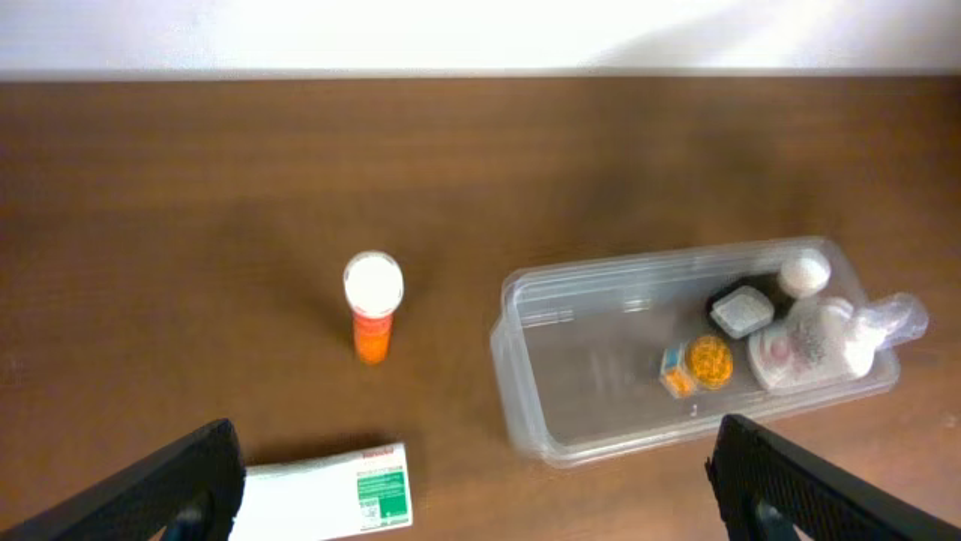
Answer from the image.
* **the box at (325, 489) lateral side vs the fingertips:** left
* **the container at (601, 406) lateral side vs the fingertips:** right
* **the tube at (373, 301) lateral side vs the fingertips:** left
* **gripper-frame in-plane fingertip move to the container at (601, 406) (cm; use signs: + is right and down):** 11, 23
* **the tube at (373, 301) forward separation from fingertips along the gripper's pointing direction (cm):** 18
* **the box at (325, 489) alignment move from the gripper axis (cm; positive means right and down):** -11, 21
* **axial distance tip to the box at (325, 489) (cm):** 16
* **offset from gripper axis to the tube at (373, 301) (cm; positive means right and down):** -6, 7
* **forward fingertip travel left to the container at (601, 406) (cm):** 26
